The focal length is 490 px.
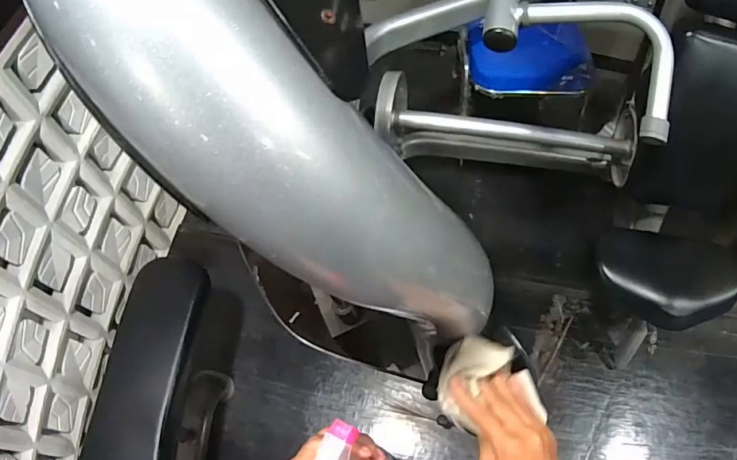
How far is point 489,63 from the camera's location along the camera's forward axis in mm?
1269

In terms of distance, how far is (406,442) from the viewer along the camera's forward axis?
1334 millimetres

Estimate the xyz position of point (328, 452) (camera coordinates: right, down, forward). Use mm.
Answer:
(-30, 148, 303)

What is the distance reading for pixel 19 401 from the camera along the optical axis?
3.473 feet

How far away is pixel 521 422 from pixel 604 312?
126.7 centimetres

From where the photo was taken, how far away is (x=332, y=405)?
1436 millimetres

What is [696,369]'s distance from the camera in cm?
129.6

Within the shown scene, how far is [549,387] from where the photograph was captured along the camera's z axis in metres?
1.352

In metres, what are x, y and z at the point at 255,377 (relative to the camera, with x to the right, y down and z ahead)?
(-0.370, 0.464, 1.486)

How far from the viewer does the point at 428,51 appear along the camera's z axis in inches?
74.50

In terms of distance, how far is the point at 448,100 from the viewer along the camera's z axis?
1.778 m

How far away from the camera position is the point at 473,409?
1.366ft

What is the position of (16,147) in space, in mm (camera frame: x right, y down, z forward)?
(-906, -211, 994)
